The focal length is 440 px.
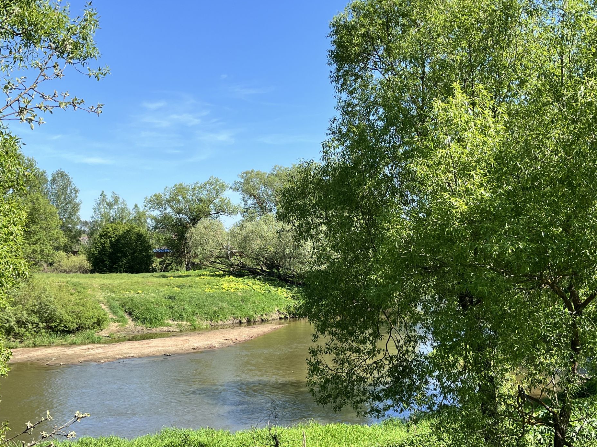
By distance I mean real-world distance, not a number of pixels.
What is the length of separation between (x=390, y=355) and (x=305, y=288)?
2694 millimetres

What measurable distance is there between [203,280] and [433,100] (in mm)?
34438

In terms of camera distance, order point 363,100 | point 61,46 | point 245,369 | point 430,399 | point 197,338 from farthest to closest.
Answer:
point 197,338 > point 245,369 > point 363,100 > point 430,399 > point 61,46

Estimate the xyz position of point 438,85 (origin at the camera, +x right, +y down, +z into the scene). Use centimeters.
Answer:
(301, -297, 951)

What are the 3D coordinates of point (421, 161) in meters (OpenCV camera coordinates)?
(1.90, -0.96, 6.84)

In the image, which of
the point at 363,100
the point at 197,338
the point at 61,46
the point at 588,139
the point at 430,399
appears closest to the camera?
the point at 588,139

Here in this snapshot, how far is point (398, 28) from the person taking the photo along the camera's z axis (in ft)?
37.2

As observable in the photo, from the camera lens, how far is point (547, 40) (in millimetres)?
7729

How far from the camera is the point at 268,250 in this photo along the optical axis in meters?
42.0

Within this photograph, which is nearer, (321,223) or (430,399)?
(430,399)

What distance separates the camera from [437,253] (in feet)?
21.3

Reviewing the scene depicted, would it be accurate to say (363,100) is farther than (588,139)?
Yes

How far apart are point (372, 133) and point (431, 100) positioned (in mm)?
1498

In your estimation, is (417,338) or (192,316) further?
(192,316)

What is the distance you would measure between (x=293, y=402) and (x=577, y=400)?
33.8 ft

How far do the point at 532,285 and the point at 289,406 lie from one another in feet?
35.7

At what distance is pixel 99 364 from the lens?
20.0 meters

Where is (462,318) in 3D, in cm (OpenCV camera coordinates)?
(235, 136, 632)

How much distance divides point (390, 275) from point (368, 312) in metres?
3.04

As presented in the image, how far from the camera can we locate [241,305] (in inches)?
1291

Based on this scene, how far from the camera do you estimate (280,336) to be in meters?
26.7

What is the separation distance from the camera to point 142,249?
5774cm

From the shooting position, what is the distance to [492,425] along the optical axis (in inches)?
253
